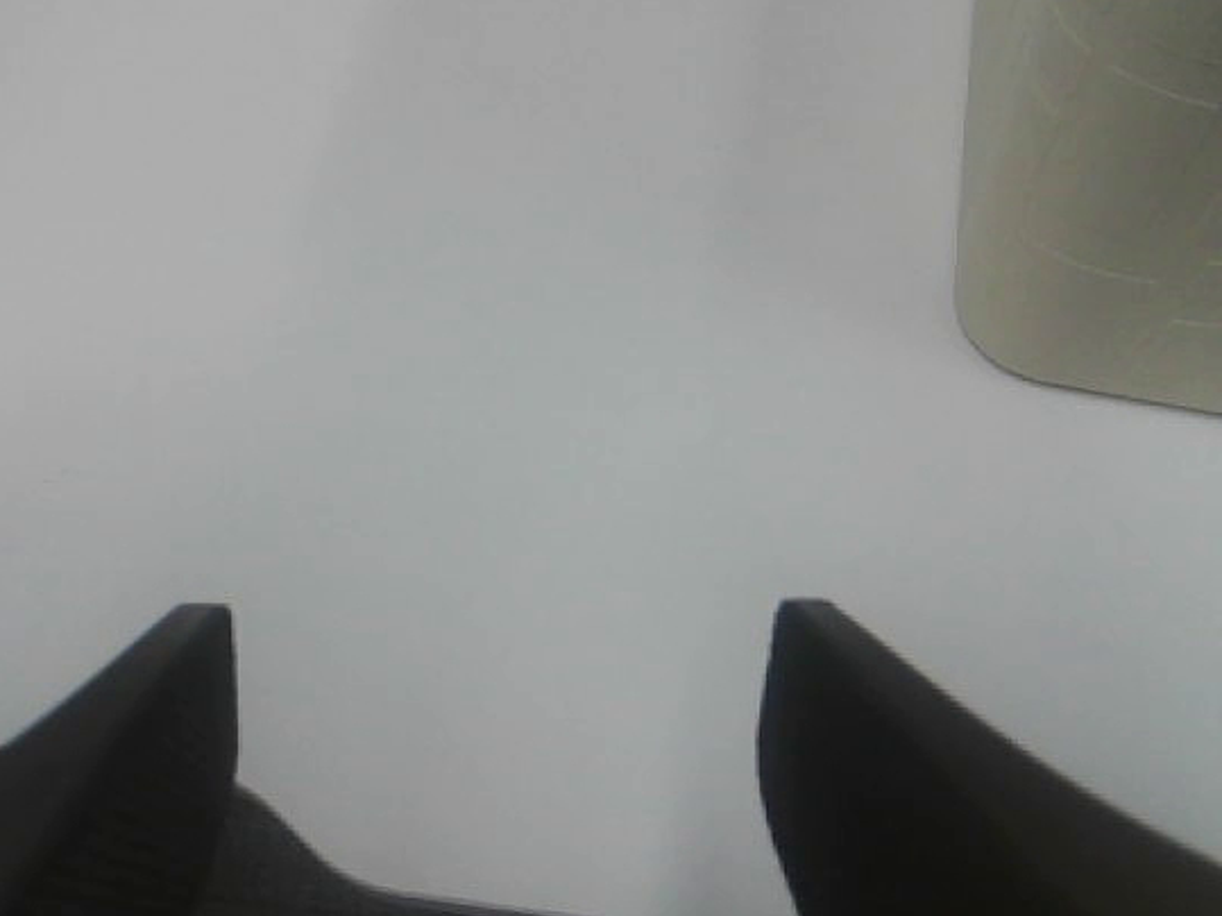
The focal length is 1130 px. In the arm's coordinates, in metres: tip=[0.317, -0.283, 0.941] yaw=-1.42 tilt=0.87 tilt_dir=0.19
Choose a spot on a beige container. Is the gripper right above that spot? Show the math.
Beige container: at (1098, 137)
Where the gripper would land: (515, 886)
Error right in the picture ≈ 0.149 m
Error up in the picture ≈ 0.160 m
Picture right, in the arm's axes = (cos(yaw), sin(yaw)) = (cos(-1.42), sin(-1.42)) = (0.150, -0.989)
Picture up, in the arm's axes = (-sin(yaw), cos(yaw)) = (0.989, 0.150)
Move = error right × picture right + error up × picture up = 0.149 × (0.150, -0.989) + 0.160 × (0.989, 0.150) = (0.181, -0.123) m
Goal = tip + move = (0.317, -0.283) + (0.181, -0.123) = (0.498, -0.406) m
Distance to move = √(0.181² + (-0.123)²) = 0.219 m
Lined up (within 0.02 m)? 0.219 ≥ 0.02, so no
